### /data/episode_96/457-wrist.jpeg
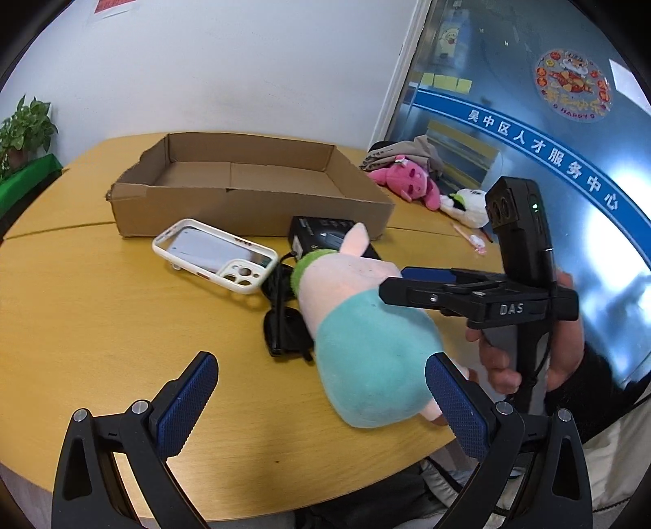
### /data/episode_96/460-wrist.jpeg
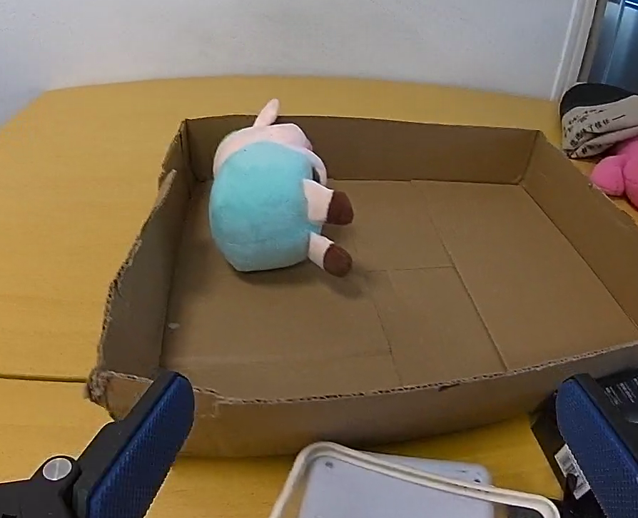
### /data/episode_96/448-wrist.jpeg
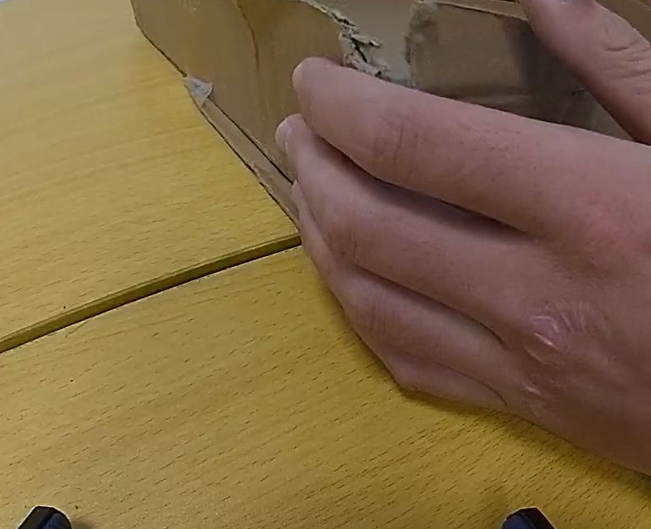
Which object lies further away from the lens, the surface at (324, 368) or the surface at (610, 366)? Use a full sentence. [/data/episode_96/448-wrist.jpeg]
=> Of the surface at (324, 368) and the surface at (610, 366), the more distant from the viewpoint is the surface at (324, 368).
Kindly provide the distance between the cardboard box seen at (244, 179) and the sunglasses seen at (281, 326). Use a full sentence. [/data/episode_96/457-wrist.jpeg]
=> The distance from the cardboard box seen at (244, 179) to the sunglasses seen at (281, 326) is 15.5 inches.
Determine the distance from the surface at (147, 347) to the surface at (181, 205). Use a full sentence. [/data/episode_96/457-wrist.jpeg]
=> distance from the surface at (147, 347) to the surface at (181, 205) is roughly 7.2 inches
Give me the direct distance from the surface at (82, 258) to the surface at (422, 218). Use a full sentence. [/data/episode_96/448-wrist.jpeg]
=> Measured point to point, the surface at (82, 258) and the surface at (422, 218) are 5.2 inches apart.
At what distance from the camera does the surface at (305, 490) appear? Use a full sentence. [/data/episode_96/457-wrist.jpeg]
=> From where the picture was taken, the surface at (305, 490) is about 5.6 inches away.
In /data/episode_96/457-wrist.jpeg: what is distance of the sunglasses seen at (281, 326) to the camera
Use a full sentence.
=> The range from the camera to the sunglasses seen at (281, 326) is 9.3 inches.
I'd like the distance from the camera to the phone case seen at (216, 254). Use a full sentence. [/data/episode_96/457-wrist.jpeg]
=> The phone case seen at (216, 254) appears at a camera distance of 10.8 inches.
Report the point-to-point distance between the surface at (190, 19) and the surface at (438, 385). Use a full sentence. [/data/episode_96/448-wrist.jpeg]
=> Between the surface at (190, 19) and the surface at (438, 385), the distance is 7.9 inches.
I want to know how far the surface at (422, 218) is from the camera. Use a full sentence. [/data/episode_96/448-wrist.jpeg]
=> Relative to the camera, the surface at (422, 218) sits at a depth of 4.1 inches.
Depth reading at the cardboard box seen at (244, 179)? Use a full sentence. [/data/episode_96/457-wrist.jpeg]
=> The z-distance from the camera to the cardboard box seen at (244, 179) is 19.6 inches.
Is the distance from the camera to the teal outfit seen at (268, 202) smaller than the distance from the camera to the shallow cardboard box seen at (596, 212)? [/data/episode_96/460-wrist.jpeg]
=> Yes.
